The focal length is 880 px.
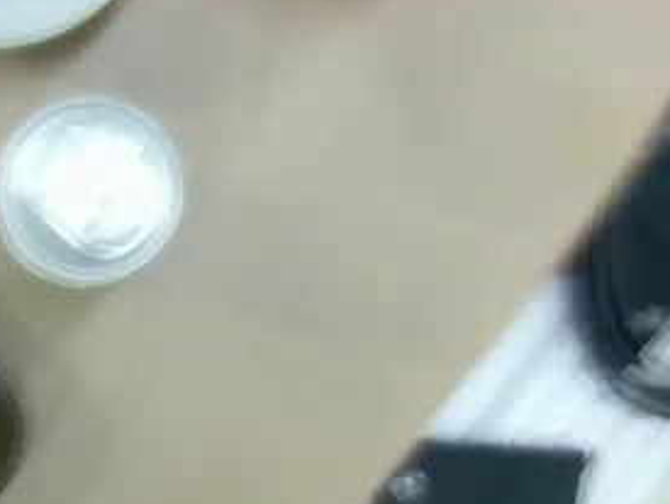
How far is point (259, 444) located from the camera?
0.379 metres

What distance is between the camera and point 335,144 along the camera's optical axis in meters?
0.392

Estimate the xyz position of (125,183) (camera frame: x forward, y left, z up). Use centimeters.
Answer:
(34.7, 8.4, 2.8)

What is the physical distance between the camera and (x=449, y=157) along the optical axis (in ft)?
1.363

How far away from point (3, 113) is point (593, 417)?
1.504 ft

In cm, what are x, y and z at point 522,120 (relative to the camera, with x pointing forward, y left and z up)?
(43.2, -9.5, 6.4)

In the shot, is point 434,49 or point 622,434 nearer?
point 434,49

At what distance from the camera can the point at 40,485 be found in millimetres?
339

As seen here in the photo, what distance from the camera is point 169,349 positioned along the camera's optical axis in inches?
14.26

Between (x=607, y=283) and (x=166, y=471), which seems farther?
(x=607, y=283)

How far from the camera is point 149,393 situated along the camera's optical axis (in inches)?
14.13

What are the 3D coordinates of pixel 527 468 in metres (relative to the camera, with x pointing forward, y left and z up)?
(0.598, -0.138, -0.148)

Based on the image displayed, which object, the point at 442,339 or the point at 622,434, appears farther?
the point at 622,434

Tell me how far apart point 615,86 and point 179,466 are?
0.294m

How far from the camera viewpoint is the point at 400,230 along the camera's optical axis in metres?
0.406

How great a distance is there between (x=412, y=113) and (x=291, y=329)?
0.115m

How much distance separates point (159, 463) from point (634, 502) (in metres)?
0.416

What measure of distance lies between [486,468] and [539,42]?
289 mm

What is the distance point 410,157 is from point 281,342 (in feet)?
0.341

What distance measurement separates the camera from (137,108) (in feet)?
1.159

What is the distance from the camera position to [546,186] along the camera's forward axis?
43.7 centimetres
